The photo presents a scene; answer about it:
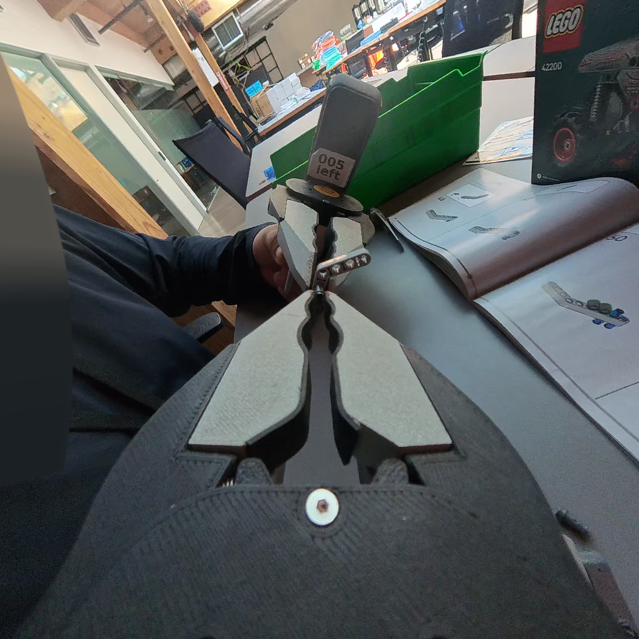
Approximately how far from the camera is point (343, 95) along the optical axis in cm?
21.1

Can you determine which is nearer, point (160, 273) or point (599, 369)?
point (599, 369)

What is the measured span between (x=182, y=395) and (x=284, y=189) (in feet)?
0.690

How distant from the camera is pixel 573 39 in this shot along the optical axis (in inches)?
7.14

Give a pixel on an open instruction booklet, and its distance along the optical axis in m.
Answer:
[541,262], 0.203 m

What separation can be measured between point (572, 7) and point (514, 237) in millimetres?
142

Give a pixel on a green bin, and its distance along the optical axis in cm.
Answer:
[418, 118], 32.6 cm

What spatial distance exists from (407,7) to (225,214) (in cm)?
346.1

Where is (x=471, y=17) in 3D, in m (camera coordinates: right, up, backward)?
(0.673, 1.339, -1.205)

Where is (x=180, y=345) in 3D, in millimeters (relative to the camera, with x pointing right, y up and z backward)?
(-177, -32, -350)

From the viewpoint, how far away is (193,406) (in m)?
0.073

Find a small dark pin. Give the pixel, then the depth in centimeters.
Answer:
(318,293), 13.4 centimeters

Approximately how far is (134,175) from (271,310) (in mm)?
4853

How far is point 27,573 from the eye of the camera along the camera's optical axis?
160 mm

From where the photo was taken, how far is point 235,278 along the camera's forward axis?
36.5 centimetres

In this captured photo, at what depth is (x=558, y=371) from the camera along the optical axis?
0.505ft

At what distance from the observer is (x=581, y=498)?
121 millimetres

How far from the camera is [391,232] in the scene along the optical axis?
1.036 ft

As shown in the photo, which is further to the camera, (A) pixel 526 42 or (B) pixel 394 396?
(A) pixel 526 42

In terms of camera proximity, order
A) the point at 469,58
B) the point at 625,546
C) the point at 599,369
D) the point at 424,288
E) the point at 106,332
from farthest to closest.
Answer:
1. the point at 469,58
2. the point at 106,332
3. the point at 424,288
4. the point at 599,369
5. the point at 625,546
